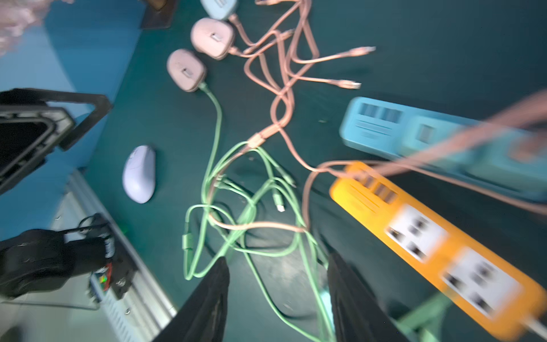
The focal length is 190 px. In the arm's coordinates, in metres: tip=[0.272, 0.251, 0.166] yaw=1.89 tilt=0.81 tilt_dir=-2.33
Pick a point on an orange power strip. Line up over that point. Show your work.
Orange power strip: pixel (430, 246)
Spot straight below the gripper: (331, 235)
Error right in the picture ≈ 0.089 m
Error up in the picture ≈ -0.001 m
Picture right, in the arm's axes = (cos(yaw), sin(yaw)) = (cos(1.89), sin(1.89)) = (-0.314, 0.949)
Picture up, in the arm's axes = (-sin(yaw), cos(yaw)) = (-0.949, -0.314)
Move = error right * picture right + error up * picture up = 0.089 * (-0.314, 0.949) + (-0.001) * (-0.949, -0.314) = (-0.027, 0.085) m
Target = tip + move = (0.272, 0.251) + (-0.027, 0.085) = (0.245, 0.336) m
Distance to move = sqrt((-0.027)^2 + 0.085^2) = 0.089 m
Lined up already (within 0.02 m)? 0.089 >= 0.02, so no
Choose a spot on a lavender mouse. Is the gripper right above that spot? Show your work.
Lavender mouse: pixel (138, 173)
Spot straight below the gripper: (331, 235)
Error right in the picture ≈ -0.361 m
Error up in the picture ≈ 0.090 m
Picture right, in the arm's axes = (cos(yaw), sin(yaw)) = (cos(1.89), sin(1.89)) = (-0.314, 0.949)
Picture up, in the arm's axes = (-sin(yaw), cos(yaw)) = (-0.949, -0.314)
Move = error right * picture right + error up * picture up = -0.361 * (-0.314, 0.949) + 0.090 * (-0.949, -0.314) = (0.028, -0.371) m
Target = tip + move = (0.272, 0.251) + (0.028, -0.371) = (0.300, -0.120) m
Distance to move = sqrt(0.028^2 + (-0.371)^2) = 0.372 m
Lined up (within 0.02 m)? 0.372 >= 0.02, so no
